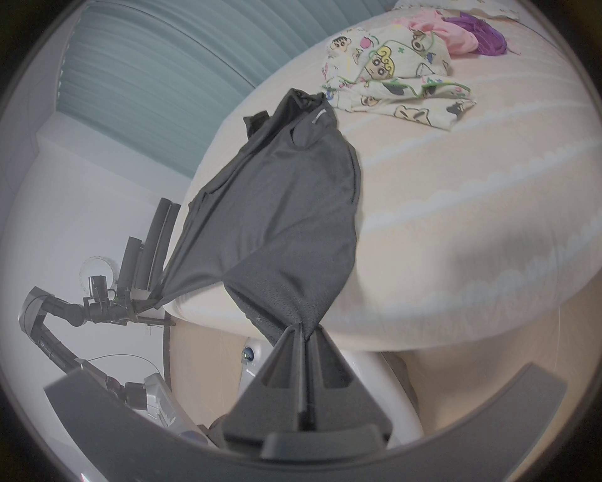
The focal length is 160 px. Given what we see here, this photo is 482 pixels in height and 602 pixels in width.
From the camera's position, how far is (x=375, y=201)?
0.465 feet

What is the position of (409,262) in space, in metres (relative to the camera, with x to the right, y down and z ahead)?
(0.083, 0.016, 0.110)

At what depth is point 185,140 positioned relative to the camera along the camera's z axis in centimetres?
156.0

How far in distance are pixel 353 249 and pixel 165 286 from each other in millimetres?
527

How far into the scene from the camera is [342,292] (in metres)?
0.134

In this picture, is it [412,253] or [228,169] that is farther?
[228,169]

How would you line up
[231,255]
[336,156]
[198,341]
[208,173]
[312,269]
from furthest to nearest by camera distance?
[198,341] > [208,173] > [231,255] > [336,156] > [312,269]

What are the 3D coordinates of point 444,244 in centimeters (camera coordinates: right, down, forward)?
(10.8, 0.2, 9.7)

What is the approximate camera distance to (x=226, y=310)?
23.0 cm

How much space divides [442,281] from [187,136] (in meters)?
2.444

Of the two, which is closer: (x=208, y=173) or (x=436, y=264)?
(x=436, y=264)

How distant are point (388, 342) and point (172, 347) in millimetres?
2447

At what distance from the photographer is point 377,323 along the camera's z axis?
4.56 inches

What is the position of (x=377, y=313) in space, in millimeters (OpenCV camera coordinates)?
(62, 57, 116)

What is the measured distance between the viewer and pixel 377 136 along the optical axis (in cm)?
16.2

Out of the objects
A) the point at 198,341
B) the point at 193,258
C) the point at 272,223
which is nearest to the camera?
the point at 272,223

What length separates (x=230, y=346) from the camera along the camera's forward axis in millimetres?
848

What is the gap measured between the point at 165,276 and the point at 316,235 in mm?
509

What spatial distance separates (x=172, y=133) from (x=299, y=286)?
2430 mm

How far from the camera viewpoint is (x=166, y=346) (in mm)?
1513

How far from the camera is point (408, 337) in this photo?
4.04 inches

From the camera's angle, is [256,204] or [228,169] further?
[228,169]

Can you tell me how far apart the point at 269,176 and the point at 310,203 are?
0.119 metres
